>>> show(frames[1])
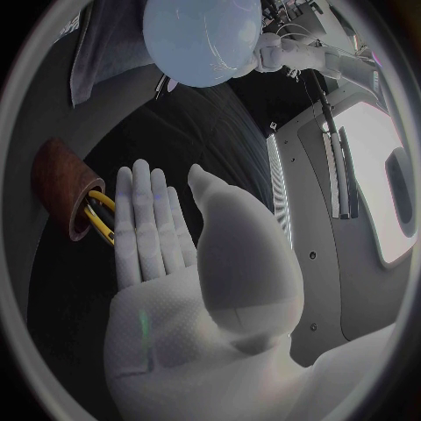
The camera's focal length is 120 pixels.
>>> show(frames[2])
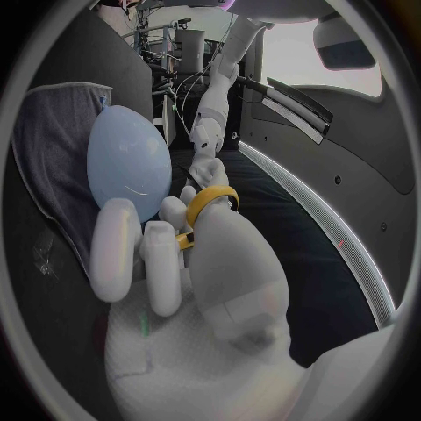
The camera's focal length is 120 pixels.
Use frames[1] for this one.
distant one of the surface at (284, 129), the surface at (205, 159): surface at (284, 129)
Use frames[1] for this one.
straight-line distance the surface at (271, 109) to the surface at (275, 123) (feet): 0.9
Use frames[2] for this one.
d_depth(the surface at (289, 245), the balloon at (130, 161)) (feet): 2.5
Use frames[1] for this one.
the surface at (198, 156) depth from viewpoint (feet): 2.8
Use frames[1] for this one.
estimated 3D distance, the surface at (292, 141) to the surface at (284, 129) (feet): 1.6
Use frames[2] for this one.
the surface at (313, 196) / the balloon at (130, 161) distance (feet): 5.6
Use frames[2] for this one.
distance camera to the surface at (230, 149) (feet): 9.0
